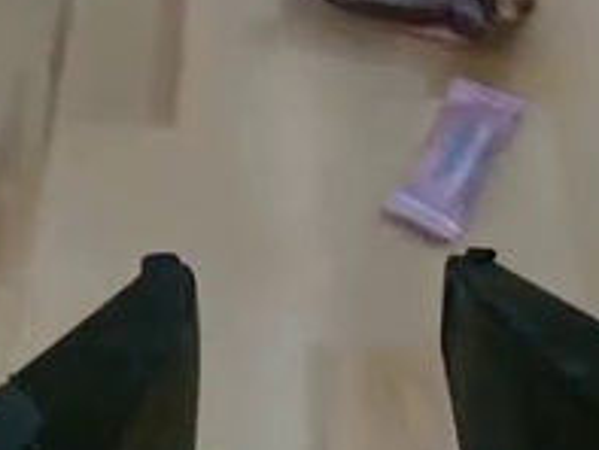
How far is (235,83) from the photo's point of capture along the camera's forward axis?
1.139 ft

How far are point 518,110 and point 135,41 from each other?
0.455 feet

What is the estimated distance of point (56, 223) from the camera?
319mm

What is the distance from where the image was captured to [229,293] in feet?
1.023

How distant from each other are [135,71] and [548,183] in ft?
0.486

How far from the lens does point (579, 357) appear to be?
3.26 inches

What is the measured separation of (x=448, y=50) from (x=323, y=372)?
0.426 ft

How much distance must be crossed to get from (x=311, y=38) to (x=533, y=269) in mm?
114

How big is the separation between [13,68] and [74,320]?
10.1 centimetres

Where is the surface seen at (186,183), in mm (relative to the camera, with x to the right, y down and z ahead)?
(-38, -14, 328)

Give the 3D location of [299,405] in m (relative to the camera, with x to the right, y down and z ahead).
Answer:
(-0.001, 0.053, 0.297)

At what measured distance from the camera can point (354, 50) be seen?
0.357m

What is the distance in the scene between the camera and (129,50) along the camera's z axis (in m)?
0.352

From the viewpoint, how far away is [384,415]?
0.976 feet

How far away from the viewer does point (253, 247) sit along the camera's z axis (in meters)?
0.319

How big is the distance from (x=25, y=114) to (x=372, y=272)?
13.1 cm

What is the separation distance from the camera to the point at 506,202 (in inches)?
13.05

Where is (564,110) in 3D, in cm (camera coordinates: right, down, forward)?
(9.2, -4.1, 34.9)
